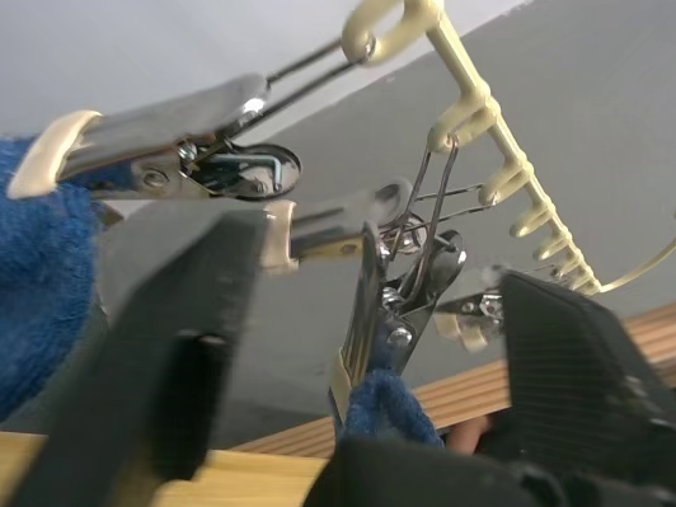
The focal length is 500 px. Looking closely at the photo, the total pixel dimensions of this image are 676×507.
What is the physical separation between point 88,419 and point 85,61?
3.018 feet

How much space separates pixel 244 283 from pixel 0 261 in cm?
7.3

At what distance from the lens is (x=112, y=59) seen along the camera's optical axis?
0.822 metres

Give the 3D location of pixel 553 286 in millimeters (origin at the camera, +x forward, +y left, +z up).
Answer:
(94, -42, -6)

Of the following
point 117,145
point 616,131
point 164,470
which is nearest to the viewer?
point 164,470

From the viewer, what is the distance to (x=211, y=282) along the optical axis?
75 millimetres

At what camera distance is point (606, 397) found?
7.0cm

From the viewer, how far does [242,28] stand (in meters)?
0.829

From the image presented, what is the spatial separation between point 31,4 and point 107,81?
0.503ft

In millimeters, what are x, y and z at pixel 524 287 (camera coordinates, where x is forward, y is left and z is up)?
(98, -38, -7)

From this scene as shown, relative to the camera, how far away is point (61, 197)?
0.404 ft

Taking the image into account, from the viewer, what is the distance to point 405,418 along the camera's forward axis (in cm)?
11.9

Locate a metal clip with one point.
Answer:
[380,309]

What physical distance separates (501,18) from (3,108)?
34.89 inches

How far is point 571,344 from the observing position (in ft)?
0.265

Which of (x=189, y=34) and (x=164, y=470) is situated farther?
(x=189, y=34)

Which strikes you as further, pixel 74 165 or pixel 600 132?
pixel 600 132

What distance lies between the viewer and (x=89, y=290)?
5.11 inches
